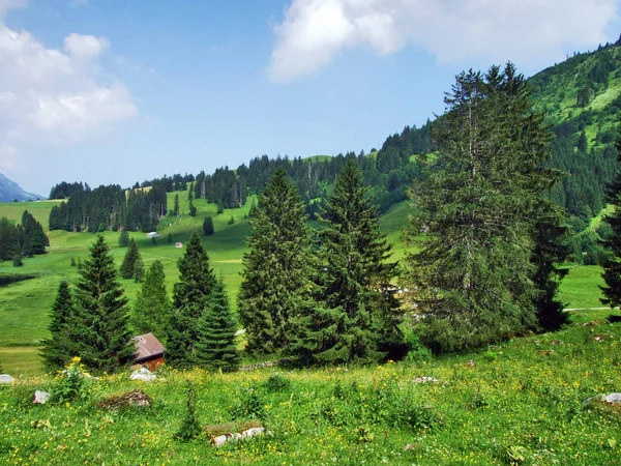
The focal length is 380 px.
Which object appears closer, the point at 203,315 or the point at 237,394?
the point at 237,394

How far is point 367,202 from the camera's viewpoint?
26812 mm

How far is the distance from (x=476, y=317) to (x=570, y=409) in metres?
11.8

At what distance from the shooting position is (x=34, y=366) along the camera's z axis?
5325 centimetres

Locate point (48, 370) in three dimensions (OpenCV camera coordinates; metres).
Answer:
(-26.67, 13.94, 38.84)

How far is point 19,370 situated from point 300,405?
54.7m

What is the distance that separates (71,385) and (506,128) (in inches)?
1002

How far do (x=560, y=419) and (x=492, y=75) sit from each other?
2636 cm

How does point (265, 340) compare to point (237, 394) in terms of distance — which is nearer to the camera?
point (237, 394)

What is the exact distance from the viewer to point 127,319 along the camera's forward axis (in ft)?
129

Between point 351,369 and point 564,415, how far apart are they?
13802 millimetres

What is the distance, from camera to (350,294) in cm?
2644

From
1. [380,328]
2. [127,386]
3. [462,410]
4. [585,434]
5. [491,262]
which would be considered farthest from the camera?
[380,328]

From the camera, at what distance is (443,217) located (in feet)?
73.9

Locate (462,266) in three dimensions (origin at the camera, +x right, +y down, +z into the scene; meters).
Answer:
(8.64, 1.92, 21.77)

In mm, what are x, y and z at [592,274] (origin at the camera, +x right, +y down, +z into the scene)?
(57711, 8577, 78188)

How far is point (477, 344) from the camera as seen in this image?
2206 centimetres

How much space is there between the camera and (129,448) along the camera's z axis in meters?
8.65

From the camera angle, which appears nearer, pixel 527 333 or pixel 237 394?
pixel 237 394

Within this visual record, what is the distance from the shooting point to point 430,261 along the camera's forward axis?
23844 mm

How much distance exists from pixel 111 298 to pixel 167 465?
34.3 meters

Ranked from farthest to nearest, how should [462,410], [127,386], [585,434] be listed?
1. [127,386]
2. [462,410]
3. [585,434]

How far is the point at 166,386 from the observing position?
13.9 m
